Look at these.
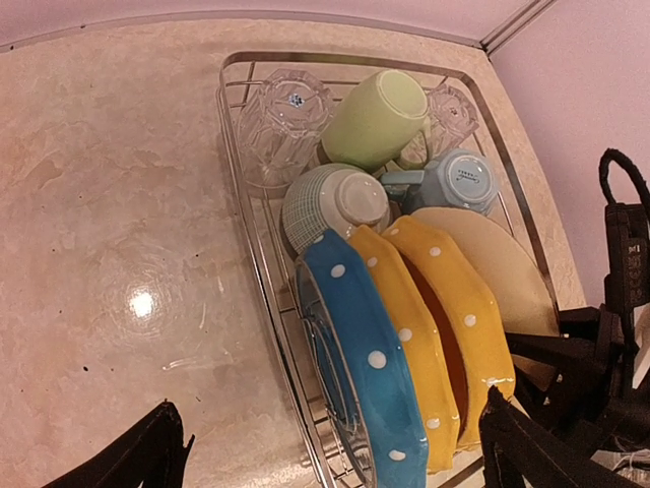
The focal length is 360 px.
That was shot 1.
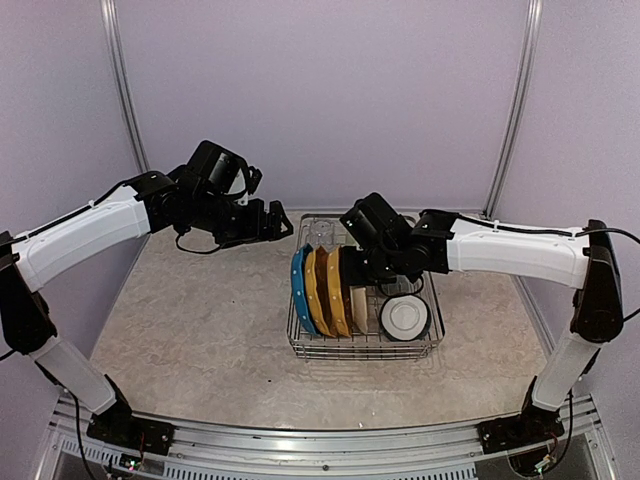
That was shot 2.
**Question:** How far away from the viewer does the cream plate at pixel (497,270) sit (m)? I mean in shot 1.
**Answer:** ~0.209m

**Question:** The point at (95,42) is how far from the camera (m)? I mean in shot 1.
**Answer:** ~0.323m

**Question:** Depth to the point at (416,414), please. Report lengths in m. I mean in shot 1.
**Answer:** ~0.149m

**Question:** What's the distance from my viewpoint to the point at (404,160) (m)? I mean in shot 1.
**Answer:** ~0.352m

